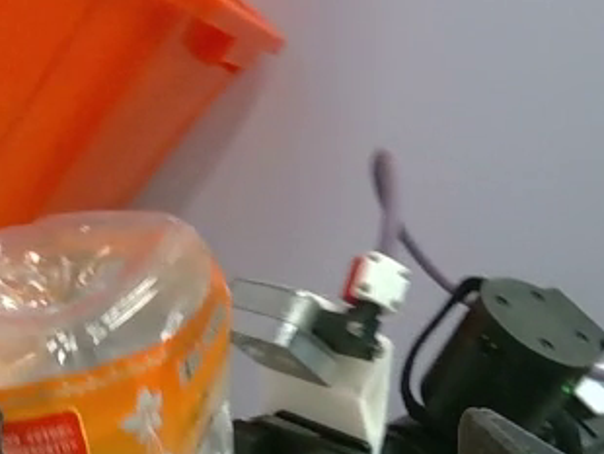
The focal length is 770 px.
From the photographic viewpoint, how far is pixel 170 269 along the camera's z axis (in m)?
0.190

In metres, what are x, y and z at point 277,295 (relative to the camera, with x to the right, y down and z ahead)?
(-0.009, 0.026, 0.286)

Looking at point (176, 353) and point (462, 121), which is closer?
point (176, 353)

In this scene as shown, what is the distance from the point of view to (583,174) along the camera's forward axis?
0.771 m

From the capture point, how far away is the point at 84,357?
6.16 inches

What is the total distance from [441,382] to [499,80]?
497 mm

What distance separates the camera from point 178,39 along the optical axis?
55.0 centimetres

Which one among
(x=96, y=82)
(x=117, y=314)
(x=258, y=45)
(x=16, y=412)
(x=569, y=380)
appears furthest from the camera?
(x=258, y=45)

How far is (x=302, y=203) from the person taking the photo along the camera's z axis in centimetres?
80.6

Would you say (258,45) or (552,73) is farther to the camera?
(552,73)

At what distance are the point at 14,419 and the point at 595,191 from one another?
0.716m

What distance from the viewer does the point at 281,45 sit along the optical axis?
738 millimetres

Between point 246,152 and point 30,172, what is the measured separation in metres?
0.292

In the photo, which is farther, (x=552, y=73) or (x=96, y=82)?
(x=552, y=73)

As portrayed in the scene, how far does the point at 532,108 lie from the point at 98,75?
0.432 metres

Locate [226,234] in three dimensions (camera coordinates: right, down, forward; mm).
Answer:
(-81, 10, 820)

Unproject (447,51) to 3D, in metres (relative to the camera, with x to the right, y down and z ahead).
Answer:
(0.139, -0.166, 0.770)

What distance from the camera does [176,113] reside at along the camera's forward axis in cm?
68.8

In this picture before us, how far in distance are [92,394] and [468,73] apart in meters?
0.674

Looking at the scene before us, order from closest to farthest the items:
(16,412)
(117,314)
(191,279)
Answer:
(16,412), (117,314), (191,279)

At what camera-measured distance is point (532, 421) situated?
328 mm

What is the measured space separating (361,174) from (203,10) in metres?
0.315

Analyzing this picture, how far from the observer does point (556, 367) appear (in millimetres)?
314
